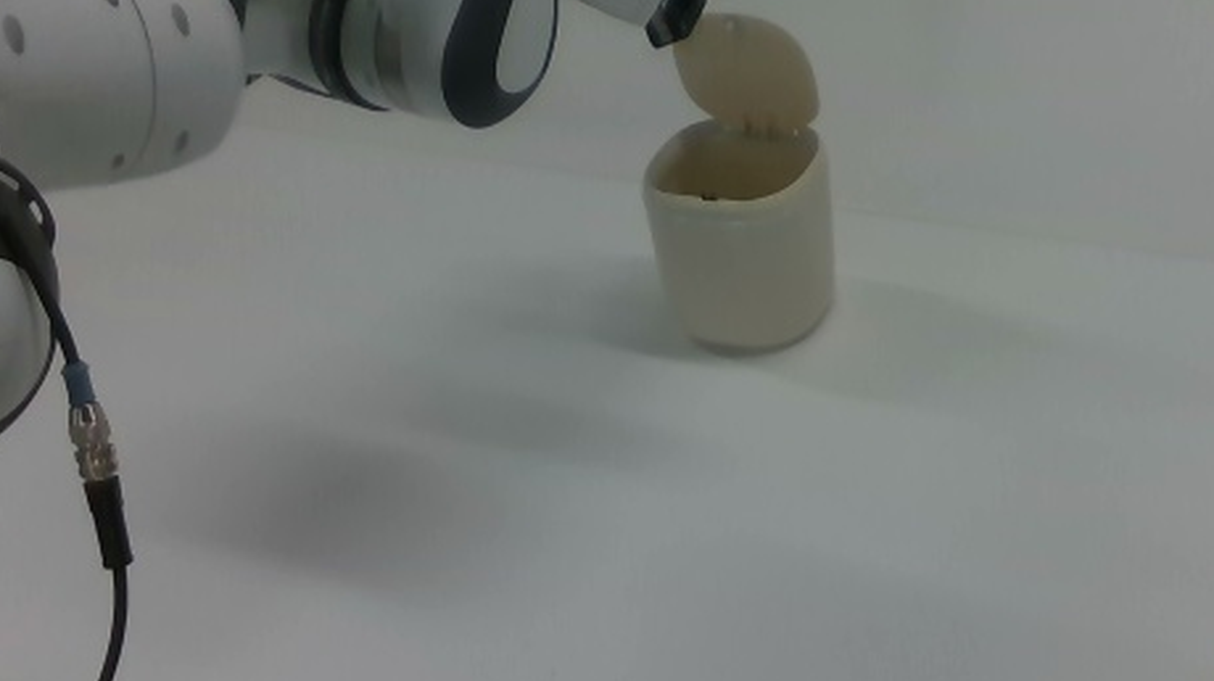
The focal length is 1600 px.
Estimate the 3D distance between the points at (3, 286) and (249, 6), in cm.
34.0
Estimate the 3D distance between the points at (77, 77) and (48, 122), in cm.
2.2
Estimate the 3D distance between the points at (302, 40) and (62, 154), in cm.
27.7
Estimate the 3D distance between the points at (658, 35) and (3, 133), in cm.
52.7
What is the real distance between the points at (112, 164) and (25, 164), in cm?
4.9
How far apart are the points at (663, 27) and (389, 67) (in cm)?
24.2
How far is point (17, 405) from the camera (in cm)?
62.0
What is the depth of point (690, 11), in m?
1.111
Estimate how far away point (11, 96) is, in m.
0.651
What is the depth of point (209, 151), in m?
0.758
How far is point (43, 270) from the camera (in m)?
0.626
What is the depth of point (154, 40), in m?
0.701
